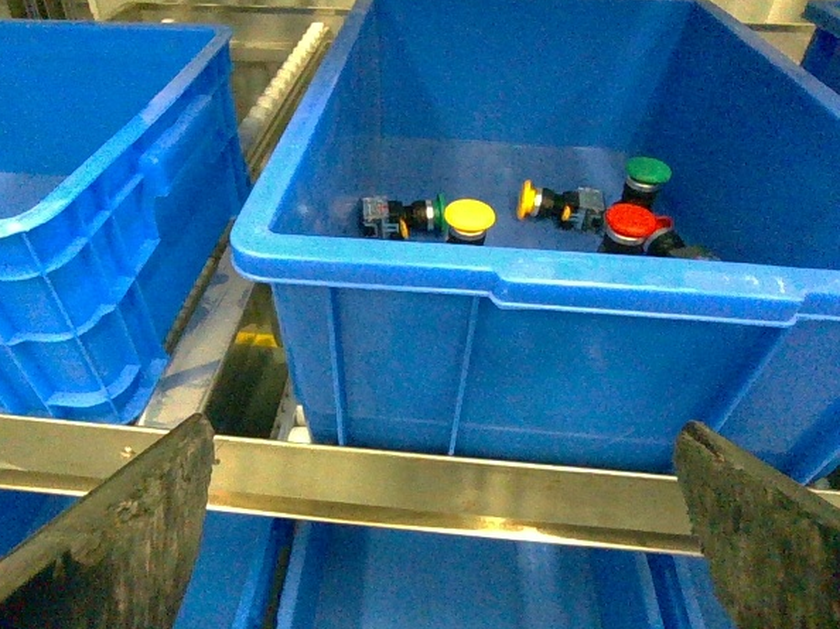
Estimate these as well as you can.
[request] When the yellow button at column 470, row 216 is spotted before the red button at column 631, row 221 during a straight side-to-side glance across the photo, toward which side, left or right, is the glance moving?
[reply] Right.
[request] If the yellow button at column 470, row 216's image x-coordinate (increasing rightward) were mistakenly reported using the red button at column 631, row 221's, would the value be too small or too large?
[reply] Too large.
